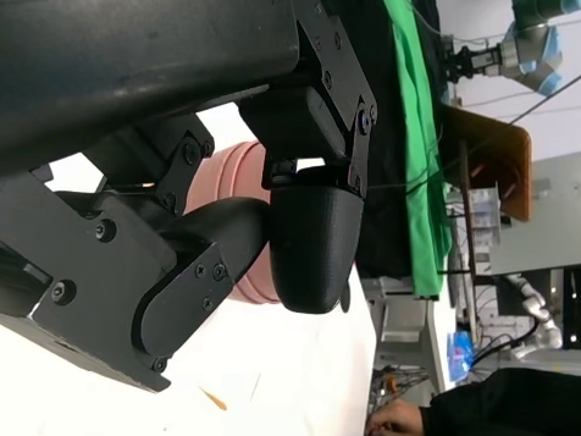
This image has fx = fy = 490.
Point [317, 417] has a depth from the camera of 59.2 centimeters.
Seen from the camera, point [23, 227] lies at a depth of 7.5 centimeters.
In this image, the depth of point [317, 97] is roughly 12.4 centimeters.
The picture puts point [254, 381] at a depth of 45.0 centimeters.
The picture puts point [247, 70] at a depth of 8.5 centimeters.
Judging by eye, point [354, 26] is 90.7 centimeters from the camera.
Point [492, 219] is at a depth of 113.5 centimeters.
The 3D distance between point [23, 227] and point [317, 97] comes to 7.6 centimeters.
